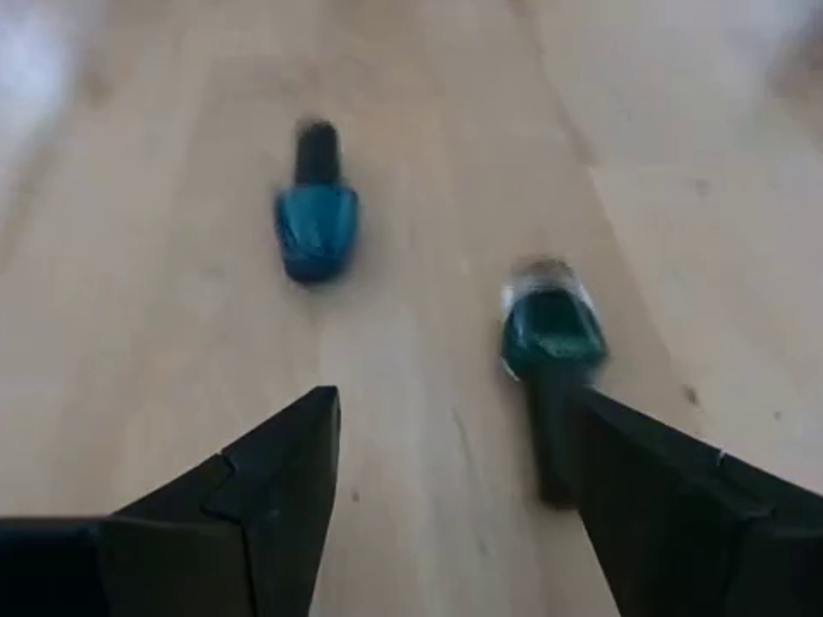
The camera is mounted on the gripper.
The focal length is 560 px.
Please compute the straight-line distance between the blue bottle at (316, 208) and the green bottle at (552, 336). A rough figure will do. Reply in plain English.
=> The actual distance between the blue bottle at (316, 208) and the green bottle at (552, 336) is close to 8 cm.
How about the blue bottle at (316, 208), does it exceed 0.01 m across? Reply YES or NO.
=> YES
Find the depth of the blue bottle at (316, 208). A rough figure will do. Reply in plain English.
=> From the lens, the blue bottle at (316, 208) is about 16 cm away.
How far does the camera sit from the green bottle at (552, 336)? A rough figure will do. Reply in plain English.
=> From the lens, the green bottle at (552, 336) is about 13 cm away.
